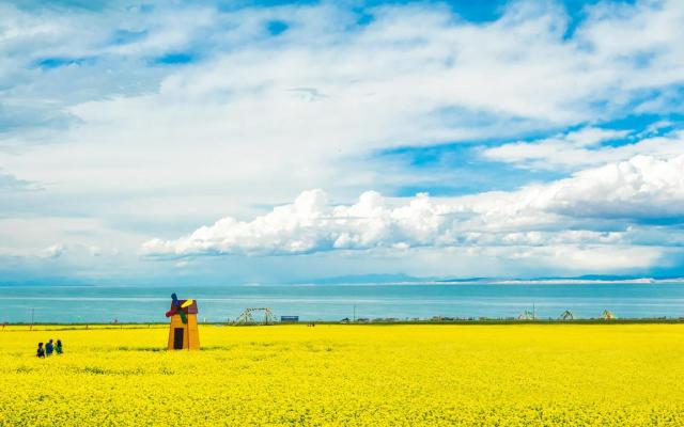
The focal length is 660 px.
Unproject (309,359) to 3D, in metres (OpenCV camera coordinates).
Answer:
(-2.07, 9.26, 41.69)

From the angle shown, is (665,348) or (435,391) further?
(665,348)

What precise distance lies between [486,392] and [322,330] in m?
41.7

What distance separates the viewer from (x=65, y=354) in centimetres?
4341

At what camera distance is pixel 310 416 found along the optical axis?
24.6 metres

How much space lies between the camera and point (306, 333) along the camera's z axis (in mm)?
63969

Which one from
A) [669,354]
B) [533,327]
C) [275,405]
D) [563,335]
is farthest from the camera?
[533,327]

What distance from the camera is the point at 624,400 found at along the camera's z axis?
91.1 ft

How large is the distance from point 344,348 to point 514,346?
520 inches

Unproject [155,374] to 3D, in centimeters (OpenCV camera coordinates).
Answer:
(-986, 851, 3472)

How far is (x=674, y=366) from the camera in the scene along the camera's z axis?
3812cm

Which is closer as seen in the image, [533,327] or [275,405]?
[275,405]

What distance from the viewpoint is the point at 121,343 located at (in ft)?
172

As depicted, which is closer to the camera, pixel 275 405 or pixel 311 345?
pixel 275 405

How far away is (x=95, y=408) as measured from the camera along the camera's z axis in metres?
25.8

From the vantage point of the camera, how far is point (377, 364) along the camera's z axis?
129 ft

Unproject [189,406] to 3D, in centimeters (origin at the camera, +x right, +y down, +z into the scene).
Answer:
(-610, 773, 2631)

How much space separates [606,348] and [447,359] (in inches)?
566

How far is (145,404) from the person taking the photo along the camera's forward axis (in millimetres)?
26578

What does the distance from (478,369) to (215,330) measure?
40052 millimetres

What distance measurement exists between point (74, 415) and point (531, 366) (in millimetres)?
25176

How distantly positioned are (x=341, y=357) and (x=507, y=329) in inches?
1307

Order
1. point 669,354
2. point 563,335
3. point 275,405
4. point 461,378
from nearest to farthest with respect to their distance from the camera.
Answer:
point 275,405 → point 461,378 → point 669,354 → point 563,335
